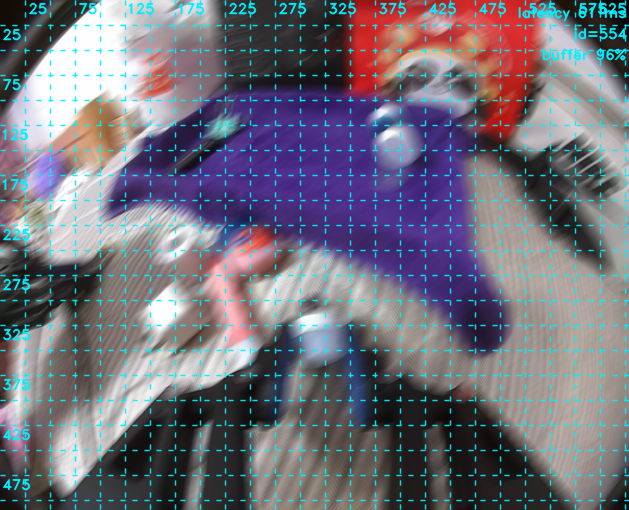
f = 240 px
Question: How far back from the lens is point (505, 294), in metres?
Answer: 0.132 m

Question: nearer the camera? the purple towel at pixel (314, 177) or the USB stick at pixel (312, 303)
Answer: the USB stick

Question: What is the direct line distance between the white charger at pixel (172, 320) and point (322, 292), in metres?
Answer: 0.088 m

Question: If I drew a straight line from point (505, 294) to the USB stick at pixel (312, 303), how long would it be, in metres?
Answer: 0.135 m

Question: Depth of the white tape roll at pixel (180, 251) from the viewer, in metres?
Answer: 0.128 m

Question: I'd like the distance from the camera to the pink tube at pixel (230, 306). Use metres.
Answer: 0.128 m

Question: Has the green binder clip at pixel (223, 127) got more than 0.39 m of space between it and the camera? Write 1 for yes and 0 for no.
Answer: 0

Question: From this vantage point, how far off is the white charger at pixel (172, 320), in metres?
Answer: 0.112 m

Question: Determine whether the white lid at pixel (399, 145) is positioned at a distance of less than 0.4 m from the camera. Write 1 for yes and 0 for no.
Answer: 1

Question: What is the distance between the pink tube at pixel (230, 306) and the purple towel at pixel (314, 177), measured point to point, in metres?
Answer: 0.127 m

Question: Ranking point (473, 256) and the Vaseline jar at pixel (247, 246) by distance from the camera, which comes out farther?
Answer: the Vaseline jar at pixel (247, 246)

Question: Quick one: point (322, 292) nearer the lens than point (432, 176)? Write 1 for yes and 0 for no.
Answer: 1

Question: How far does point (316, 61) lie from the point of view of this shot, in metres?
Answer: 0.243 m

